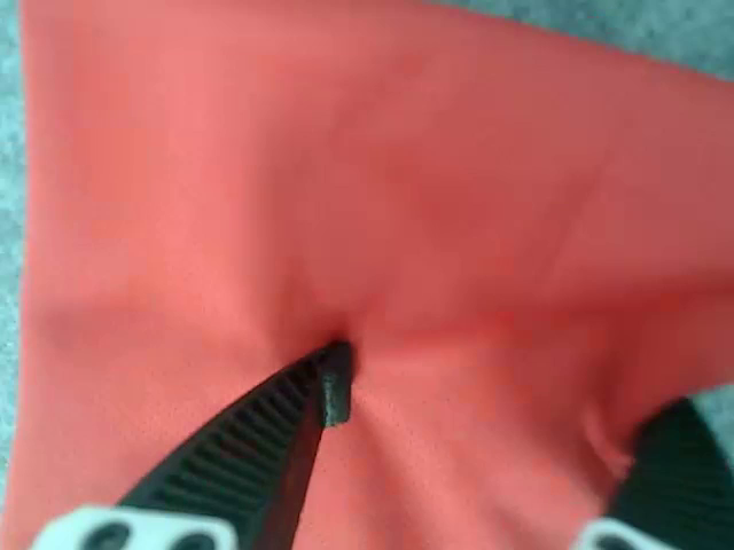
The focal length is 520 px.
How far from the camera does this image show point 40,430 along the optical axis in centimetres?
13.7

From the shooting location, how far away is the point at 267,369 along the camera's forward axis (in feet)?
0.415

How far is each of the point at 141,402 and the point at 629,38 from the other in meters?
0.137

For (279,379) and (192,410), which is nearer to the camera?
(279,379)

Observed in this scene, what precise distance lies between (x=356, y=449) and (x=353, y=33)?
9.3cm

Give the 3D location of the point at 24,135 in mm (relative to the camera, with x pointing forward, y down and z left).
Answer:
(117, -32, 80)

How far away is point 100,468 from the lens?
0.138 m

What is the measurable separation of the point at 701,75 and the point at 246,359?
114 millimetres

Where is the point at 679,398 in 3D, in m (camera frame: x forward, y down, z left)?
(0.110, 0.026, -0.064)

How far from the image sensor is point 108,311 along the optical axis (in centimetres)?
12.8

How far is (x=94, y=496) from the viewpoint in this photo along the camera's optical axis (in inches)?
5.55

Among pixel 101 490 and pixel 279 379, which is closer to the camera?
pixel 279 379

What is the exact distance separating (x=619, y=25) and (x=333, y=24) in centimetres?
5.4

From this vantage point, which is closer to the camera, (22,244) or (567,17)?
(567,17)

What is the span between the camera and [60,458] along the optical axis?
0.139m

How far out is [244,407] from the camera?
0.102 m

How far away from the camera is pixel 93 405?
13.4 cm

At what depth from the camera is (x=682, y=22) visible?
0.096 metres

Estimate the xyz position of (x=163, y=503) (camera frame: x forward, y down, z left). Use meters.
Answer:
(0.080, 0.035, 0.033)

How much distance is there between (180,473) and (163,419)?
0.053 m

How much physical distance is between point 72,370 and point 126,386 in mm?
14
